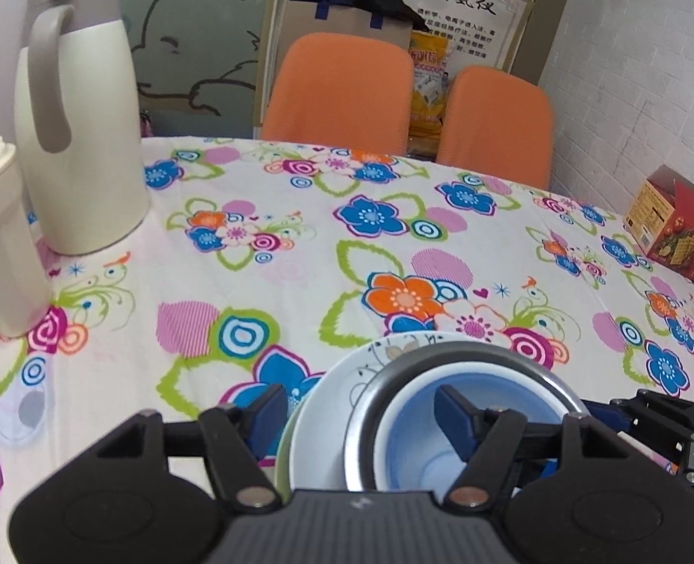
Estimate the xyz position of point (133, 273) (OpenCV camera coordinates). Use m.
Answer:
(-0.186, -0.010, 0.277)

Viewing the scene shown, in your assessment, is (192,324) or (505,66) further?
(505,66)

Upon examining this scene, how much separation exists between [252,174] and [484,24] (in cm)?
122.9

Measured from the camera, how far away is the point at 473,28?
42.10 inches

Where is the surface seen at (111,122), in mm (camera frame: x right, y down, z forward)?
(-199, -137, 237)

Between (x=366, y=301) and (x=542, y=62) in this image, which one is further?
(x=542, y=62)

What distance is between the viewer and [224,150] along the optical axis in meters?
0.47

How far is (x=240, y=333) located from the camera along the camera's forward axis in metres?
0.25

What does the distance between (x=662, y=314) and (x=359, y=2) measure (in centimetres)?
113.6

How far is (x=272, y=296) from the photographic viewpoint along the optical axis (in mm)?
286

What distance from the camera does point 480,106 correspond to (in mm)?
875

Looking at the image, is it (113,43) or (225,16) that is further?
(225,16)

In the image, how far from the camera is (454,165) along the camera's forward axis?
0.94m

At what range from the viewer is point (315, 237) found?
1.152ft

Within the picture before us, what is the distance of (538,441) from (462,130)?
3.187ft

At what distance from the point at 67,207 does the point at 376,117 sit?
764mm

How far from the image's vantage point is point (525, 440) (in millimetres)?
85

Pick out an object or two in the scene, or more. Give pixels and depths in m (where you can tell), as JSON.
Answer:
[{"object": "red carton", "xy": [685, 227]}, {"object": "white plate", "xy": [324, 418], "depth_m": 0.170}]
